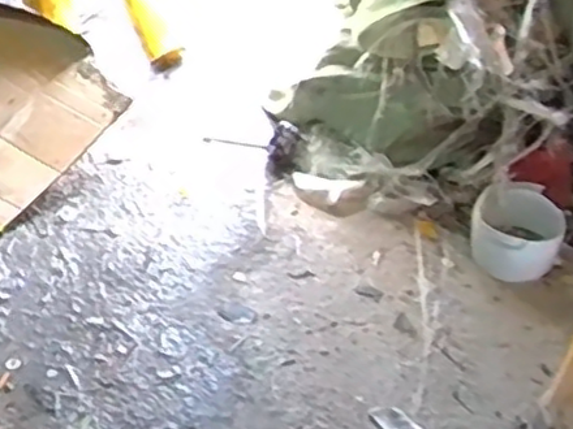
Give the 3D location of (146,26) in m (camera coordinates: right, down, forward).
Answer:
(-0.333, -0.448, 1.929)

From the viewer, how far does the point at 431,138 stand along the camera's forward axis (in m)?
1.568

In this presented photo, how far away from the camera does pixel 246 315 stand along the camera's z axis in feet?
4.366

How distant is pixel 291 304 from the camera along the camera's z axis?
1356 mm

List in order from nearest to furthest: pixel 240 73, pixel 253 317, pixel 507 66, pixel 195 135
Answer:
1. pixel 253 317
2. pixel 507 66
3. pixel 195 135
4. pixel 240 73

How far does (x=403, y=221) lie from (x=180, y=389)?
552 mm

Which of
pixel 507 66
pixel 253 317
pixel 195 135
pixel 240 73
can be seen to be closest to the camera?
pixel 253 317

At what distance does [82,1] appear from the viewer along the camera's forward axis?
1971 millimetres

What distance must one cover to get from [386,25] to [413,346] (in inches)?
24.45

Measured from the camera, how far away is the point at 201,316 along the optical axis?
1319mm

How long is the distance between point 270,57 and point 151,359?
1228 mm

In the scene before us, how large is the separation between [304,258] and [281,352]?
0.226 meters

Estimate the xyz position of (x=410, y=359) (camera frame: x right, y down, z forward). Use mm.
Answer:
(194, 227, 1291)

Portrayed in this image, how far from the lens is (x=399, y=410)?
121.7 cm

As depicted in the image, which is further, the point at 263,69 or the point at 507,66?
the point at 263,69

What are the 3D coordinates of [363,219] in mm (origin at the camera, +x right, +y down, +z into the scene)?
(145, 8, 1543)

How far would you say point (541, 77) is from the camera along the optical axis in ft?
5.350

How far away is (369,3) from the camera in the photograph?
1552mm

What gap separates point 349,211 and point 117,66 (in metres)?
0.670

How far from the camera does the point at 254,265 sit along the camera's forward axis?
1.425 m

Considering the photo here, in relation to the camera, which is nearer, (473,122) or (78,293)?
(78,293)

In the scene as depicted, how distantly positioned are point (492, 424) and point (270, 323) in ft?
1.208

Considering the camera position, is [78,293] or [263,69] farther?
[263,69]
